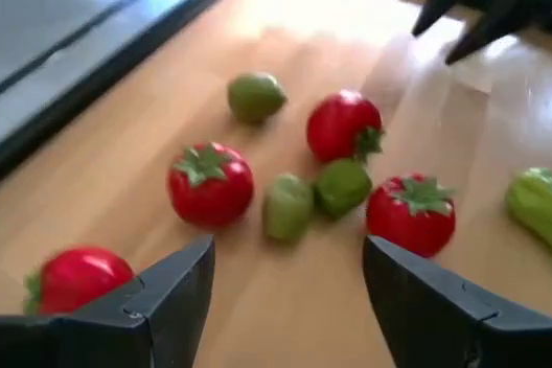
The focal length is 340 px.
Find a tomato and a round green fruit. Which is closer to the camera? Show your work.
Tomato: at (411, 205), depth ≈ 24.3 cm
Round green fruit: at (255, 94), depth ≈ 33.0 cm
Compare the depths: 24.3 < 33.0
Closer to the camera: tomato
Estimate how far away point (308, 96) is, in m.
0.38
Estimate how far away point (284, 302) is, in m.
0.26
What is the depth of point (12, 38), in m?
1.73
